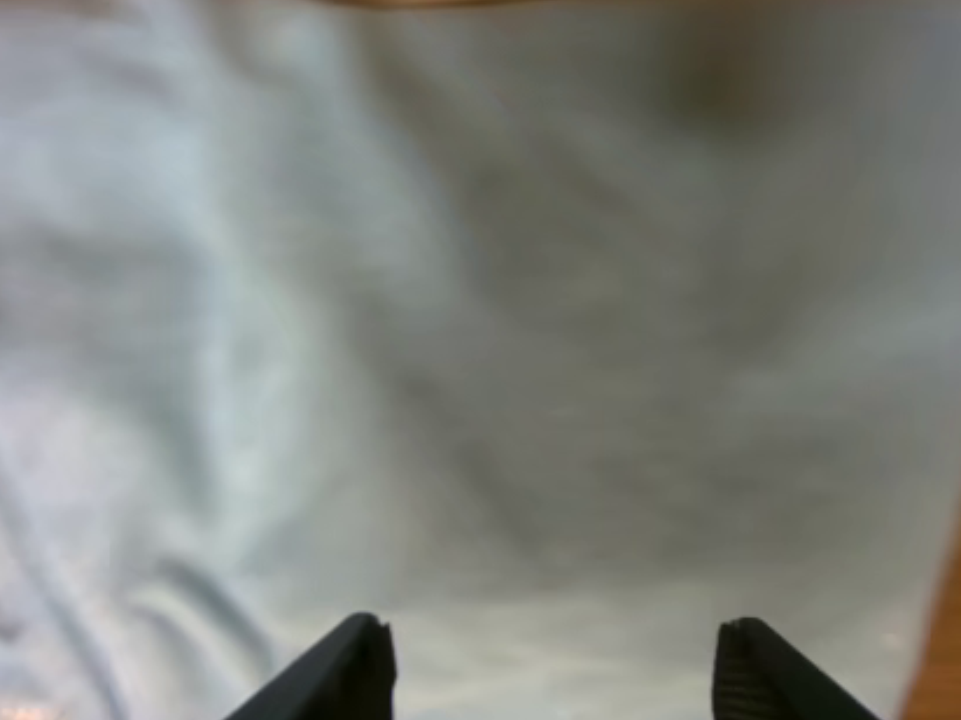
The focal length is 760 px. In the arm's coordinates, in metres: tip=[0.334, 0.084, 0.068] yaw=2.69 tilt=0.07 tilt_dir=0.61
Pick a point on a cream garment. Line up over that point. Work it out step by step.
Cream garment: pixel (456, 320)
Where the gripper would land: (564, 377)
Error right in the picture ≈ -0.023 m
Error up in the picture ≈ 0.012 m
Picture right, in the arm's axes = (cos(yaw), sin(yaw)) = (cos(2.69), sin(2.69)) = (-0.900, 0.436)
Picture up, in the arm's axes = (-sin(yaw), cos(yaw)) = (-0.436, -0.900)
Move = error right · picture right + error up · picture up = -0.023 · (-0.900, 0.436) + 0.012 · (-0.436, -0.900) = (0.015, -0.021) m
Goal = tip + move = (0.334, 0.084) + (0.015, -0.021) = (0.349, 0.063) m
Length of the move = √(0.015² + (-0.021)²) = 0.026 m
Lined up to begin with (within 0.02 m)? 0.026 ≥ 0.02, so no
